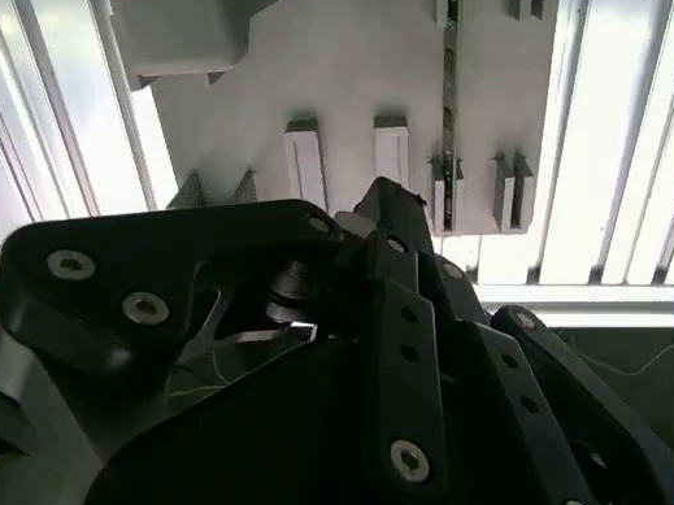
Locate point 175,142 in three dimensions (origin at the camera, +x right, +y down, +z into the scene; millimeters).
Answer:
(-90, -62, 290)

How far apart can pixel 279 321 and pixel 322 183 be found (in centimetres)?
18.2

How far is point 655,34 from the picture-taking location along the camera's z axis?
24.3 cm

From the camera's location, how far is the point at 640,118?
26.7 centimetres

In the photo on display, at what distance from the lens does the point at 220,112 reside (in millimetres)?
277

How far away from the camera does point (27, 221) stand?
1.104 ft

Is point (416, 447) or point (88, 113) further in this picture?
point (88, 113)

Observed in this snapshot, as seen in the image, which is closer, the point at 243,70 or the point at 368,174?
the point at 243,70

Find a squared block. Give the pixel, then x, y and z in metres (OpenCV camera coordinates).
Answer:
(179, 7), at (-0.037, -0.058, 0.120)

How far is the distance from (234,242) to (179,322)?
25mm

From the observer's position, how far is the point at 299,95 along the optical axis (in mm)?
268

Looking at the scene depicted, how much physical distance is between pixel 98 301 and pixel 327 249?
0.170ft

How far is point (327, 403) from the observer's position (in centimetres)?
7.8

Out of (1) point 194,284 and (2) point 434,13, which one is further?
(2) point 434,13

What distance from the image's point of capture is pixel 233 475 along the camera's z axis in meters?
0.06

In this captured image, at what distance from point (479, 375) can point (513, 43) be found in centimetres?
20.7

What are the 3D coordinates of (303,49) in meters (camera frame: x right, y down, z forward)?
(-0.017, -0.102, 0.256)

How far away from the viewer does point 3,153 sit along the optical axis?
0.31 meters
